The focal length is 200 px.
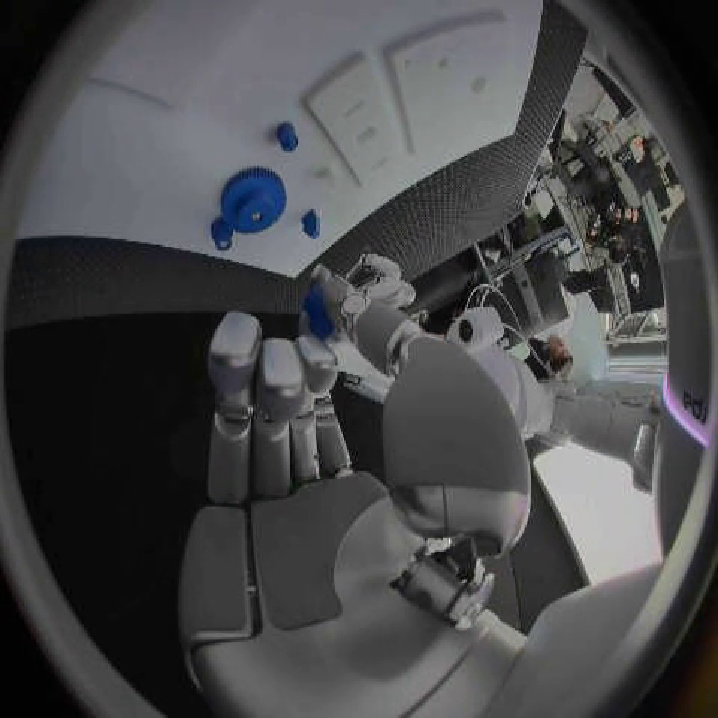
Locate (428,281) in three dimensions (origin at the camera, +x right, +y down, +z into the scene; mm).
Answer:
(576, -470, 1441)

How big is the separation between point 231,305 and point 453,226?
1.564 ft

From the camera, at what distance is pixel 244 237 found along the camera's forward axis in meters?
0.191

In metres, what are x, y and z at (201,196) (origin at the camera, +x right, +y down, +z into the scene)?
(-0.129, -0.110, 0.119)

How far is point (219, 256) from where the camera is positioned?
0.633 feet

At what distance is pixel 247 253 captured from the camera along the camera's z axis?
0.217m

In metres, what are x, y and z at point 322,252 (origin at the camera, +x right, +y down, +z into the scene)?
(-0.049, -0.134, 0.299)

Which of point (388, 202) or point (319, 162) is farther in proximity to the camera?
point (388, 202)

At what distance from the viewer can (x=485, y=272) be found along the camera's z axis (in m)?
1.015

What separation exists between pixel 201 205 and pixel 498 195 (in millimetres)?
499

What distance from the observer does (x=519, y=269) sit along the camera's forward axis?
0.924 m

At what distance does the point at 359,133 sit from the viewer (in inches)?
5.20

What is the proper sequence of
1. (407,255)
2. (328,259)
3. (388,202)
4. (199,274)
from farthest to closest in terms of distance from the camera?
(407,255) > (328,259) > (388,202) > (199,274)

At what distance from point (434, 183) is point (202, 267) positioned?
1.060 ft

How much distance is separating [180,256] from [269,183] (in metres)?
0.121

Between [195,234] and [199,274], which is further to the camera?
[199,274]

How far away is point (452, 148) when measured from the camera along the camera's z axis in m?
0.176

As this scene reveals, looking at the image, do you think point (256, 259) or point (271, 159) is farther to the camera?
point (256, 259)

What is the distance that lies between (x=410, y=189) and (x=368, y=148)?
0.364 ft

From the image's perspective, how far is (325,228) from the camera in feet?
0.811

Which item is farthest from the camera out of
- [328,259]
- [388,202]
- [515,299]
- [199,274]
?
[515,299]

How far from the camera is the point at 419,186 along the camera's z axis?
23.4cm

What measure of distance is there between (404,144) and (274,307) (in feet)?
1.112
